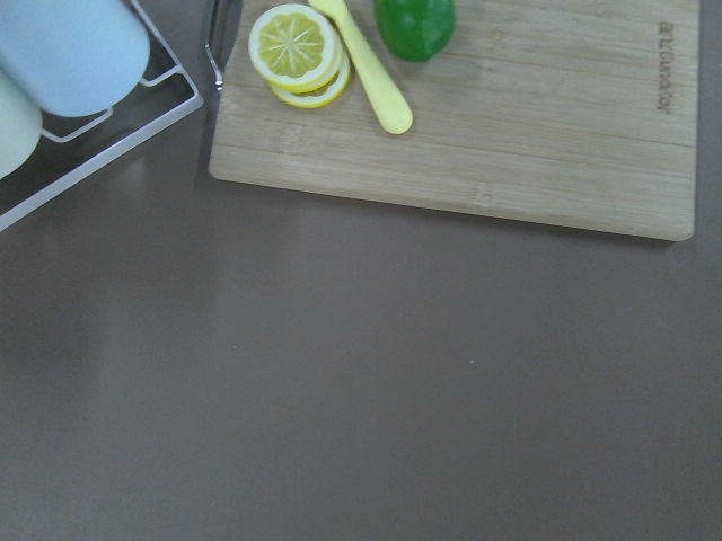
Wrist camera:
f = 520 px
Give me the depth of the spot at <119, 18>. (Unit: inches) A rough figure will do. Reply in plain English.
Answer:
The camera is separated from the spot at <119, 18> by 11 in.
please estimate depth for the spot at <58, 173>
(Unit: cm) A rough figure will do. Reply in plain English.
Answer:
Relative to the camera, the spot at <58, 173> sits at a depth of 36 cm.
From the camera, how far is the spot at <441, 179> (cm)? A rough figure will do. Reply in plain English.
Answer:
The camera is separated from the spot at <441, 179> by 36 cm.
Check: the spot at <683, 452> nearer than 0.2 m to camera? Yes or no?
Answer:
no
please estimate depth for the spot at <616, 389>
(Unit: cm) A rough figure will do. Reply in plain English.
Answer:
Measured from the camera, the spot at <616, 389> is 35 cm away.
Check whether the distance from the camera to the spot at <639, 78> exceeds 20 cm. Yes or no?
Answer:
yes
